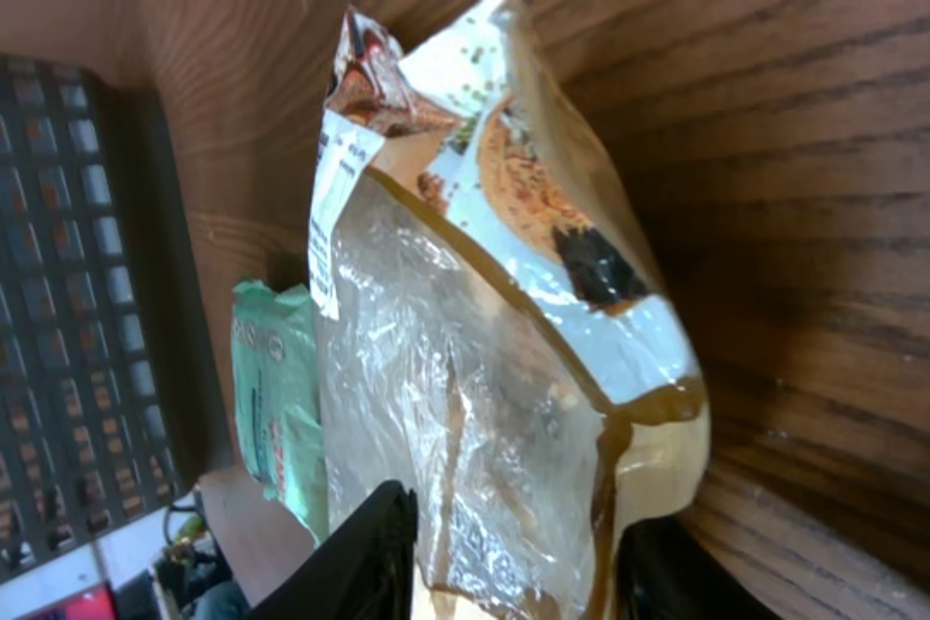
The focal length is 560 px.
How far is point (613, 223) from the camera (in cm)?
8.0
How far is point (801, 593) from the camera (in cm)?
9.6
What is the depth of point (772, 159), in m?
0.086
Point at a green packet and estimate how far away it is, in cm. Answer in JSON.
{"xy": [279, 429], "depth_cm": 24.8}
